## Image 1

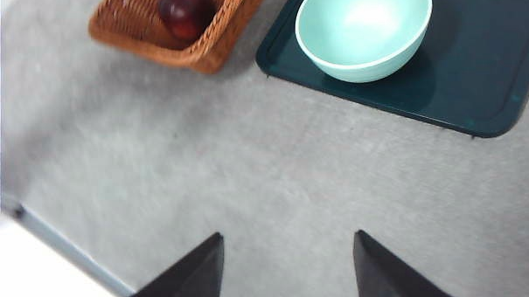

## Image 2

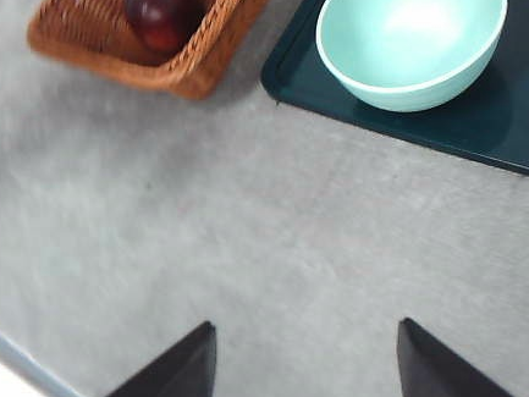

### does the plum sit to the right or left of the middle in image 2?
left

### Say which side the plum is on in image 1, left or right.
left

